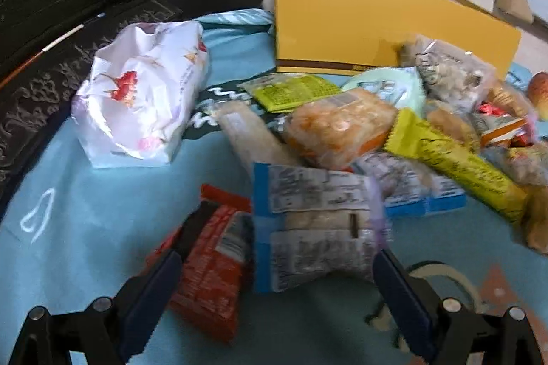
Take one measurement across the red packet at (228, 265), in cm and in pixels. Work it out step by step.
True size: about 3.3 cm
Edges: (188, 255), (251, 272)
Size in pixels = sqrt((251 - 188)^2 + (272 - 255)^2) = 65 px
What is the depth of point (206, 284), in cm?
11.3
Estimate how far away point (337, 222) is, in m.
0.13
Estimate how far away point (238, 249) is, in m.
0.13
